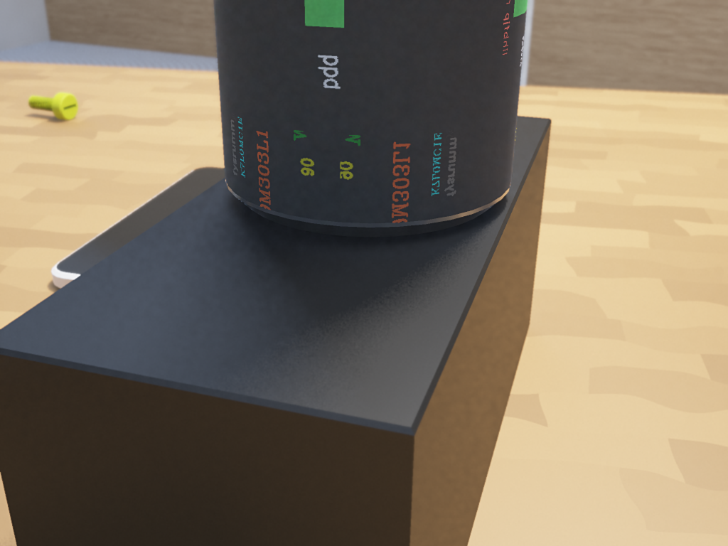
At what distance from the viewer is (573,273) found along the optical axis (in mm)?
366

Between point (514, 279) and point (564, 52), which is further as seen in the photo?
point (564, 52)

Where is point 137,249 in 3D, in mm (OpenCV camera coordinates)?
(-50, -5, 180)

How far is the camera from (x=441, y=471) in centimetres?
15.1

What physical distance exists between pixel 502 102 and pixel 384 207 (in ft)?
0.12

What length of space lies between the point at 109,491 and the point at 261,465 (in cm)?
3.3

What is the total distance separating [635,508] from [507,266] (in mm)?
78

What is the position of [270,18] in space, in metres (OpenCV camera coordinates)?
(-0.019, -0.052, 0.169)

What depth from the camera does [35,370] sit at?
0.14 m

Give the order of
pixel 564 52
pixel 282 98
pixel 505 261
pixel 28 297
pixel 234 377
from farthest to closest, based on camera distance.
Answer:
pixel 564 52 > pixel 28 297 > pixel 505 261 > pixel 282 98 > pixel 234 377

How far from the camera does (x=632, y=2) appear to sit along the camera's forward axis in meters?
3.12

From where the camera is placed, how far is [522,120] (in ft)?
0.93

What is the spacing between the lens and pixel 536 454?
0.25m

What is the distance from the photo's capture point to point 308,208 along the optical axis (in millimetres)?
183

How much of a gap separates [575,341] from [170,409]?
0.21 meters

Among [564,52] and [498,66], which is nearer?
[498,66]

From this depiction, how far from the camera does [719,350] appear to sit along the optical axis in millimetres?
306
